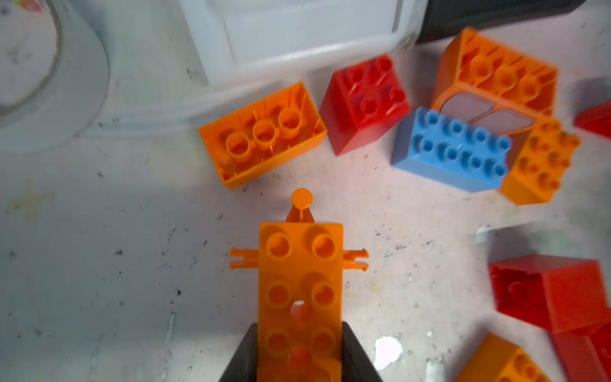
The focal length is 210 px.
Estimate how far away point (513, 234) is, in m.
0.153
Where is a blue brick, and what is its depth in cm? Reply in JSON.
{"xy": [455, 153], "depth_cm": 12.8}
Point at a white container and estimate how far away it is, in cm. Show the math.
Pixel: (257, 38)
Edges: (194, 42), (399, 42)
Apparent size = 399 − 194 = 205 px
True size ≈ 11.0 cm
Depth = focal length × true size ÷ apparent size = 210 × 11.0 ÷ 205 = 11.3 cm
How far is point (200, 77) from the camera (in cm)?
13.9
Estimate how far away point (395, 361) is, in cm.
13.6
